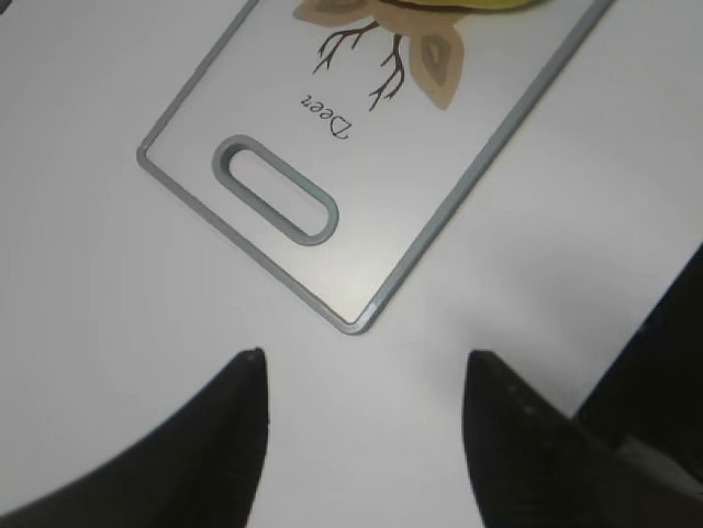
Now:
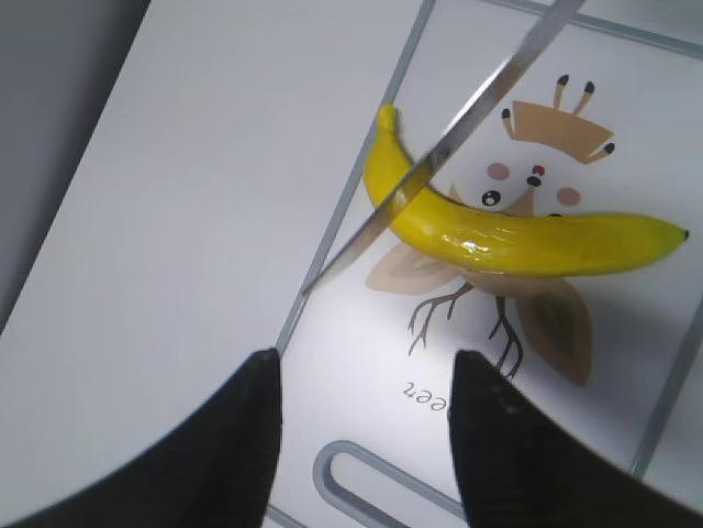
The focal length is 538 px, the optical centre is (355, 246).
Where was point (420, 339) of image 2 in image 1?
[325, 62]
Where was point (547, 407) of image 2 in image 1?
on the gripper
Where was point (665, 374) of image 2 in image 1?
[511, 107]
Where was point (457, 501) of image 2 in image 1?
[322, 191]
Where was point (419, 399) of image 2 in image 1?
[312, 108]
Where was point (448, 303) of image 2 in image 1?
[355, 35]
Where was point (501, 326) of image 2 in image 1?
[392, 57]
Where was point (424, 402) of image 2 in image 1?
[316, 111]
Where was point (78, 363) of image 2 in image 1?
[45, 58]
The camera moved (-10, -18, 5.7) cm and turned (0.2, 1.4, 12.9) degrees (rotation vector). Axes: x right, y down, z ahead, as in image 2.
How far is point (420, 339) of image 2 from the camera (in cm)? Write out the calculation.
In image 1: (325, 62)
Lens distortion: small
With the camera's turn undone = (325, 62) rotated by (-0.2, -1.4, -12.9) degrees = (272, 76)
Disparity in y = 76 - 339 = -263 px
Pixels from centre = 76 - 246 = -170 px
Depth = (focal length × move down - pixels from centre × move ahead) / disparity = (538 × (-18) - (-170) × 5.7) / (-263) = (-9684 - (-969)) / (-263) = -8715 / (-263) = 33.1 cm
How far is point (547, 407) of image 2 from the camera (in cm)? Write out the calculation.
In image 1: it moves with the camera, so can't triangulate
Depth ≈ 9.1 cm
